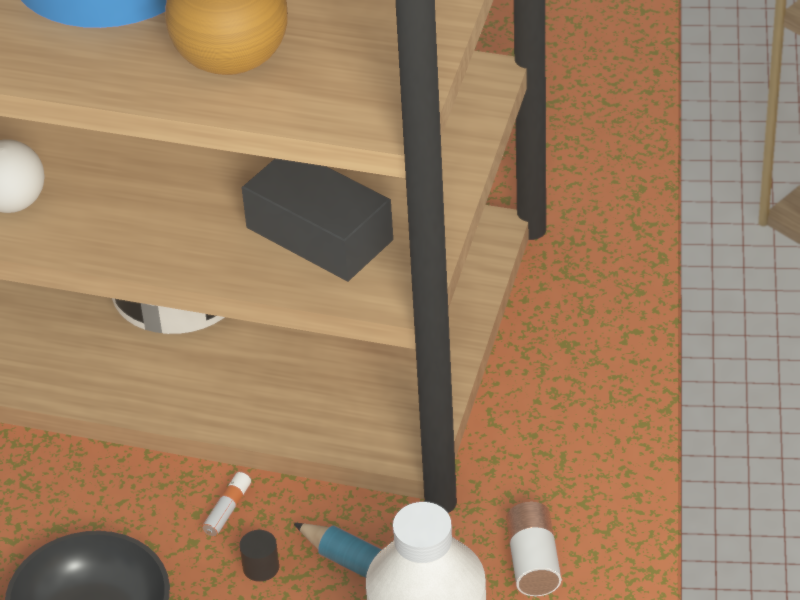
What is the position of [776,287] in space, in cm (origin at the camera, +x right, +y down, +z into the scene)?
(42.3, -1.4, 289.0)

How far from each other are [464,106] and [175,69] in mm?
231

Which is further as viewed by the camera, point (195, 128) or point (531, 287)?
point (531, 287)

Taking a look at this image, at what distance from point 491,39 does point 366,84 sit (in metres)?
0.465

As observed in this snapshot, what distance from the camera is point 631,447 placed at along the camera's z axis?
1.559 meters

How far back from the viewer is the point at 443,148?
5.036 ft

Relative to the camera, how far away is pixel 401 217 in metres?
1.495

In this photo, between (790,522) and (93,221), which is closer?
(93,221)

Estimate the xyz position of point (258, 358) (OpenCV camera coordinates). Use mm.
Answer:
(-88, 36, 1602)

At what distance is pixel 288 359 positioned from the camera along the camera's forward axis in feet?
5.251

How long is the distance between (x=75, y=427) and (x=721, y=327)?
4.554 feet

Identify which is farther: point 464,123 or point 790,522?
point 790,522

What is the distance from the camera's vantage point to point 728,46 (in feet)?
10.437

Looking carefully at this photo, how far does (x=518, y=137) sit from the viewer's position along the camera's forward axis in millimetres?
1628

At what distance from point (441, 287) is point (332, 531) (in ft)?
0.614

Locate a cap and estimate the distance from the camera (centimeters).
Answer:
(259, 555), 148.6 centimeters

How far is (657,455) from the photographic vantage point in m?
1.554

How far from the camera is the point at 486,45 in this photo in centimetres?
182.6
